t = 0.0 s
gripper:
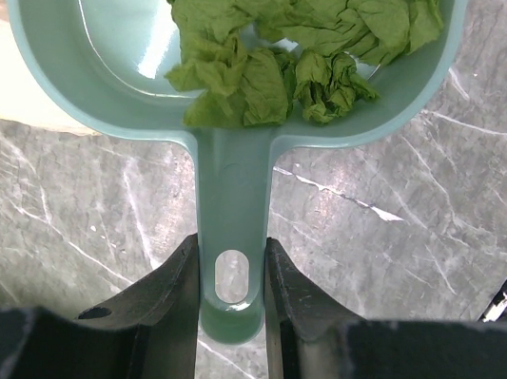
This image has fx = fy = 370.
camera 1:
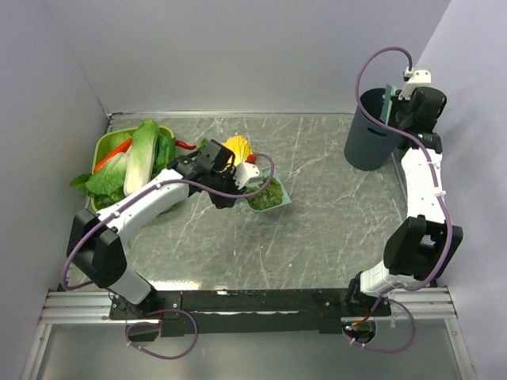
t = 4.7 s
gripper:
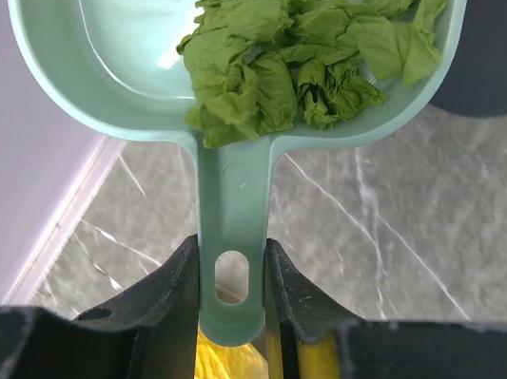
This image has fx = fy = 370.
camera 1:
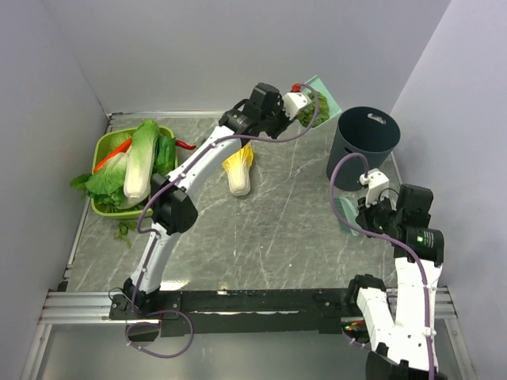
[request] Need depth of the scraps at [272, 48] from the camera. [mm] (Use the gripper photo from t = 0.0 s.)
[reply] From the look of it, the scraps at [272, 48] are 131 mm from the camera.
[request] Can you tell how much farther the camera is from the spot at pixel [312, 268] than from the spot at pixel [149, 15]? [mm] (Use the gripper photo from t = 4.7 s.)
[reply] How much farther the spot at pixel [312, 268] is than the spot at pixel [149, 15] from the camera: 224 mm.
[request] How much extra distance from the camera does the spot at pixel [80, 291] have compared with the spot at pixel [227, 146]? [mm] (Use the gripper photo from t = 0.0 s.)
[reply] From the camera, the spot at pixel [80, 291] is more distant than the spot at pixel [227, 146] by 182 mm.
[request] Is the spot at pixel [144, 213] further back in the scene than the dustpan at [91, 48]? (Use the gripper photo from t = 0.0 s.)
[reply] Yes
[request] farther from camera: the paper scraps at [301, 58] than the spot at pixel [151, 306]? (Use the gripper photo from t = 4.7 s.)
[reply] Yes
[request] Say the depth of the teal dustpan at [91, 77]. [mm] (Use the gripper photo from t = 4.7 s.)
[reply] Relative to the camera, the teal dustpan at [91, 77] sits at a depth of 139 mm.
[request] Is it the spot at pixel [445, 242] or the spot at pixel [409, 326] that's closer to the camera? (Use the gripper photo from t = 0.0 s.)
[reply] The spot at pixel [445, 242] and the spot at pixel [409, 326] differ in depth, and the closer of them is the spot at pixel [409, 326].
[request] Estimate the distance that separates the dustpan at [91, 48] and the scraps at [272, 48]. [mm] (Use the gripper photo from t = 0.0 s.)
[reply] distance from the dustpan at [91, 48] to the scraps at [272, 48] is roughly 69 mm
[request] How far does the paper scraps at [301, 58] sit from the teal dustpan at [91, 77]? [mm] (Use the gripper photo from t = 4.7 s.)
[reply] The vector from the teal dustpan at [91, 77] to the paper scraps at [301, 58] has a length of 77 mm.
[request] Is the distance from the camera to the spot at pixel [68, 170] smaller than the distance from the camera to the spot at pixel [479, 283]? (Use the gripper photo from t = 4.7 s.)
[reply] No
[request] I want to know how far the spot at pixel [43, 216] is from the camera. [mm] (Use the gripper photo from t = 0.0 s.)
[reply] From the look of it, the spot at pixel [43, 216] is 293 mm from the camera.
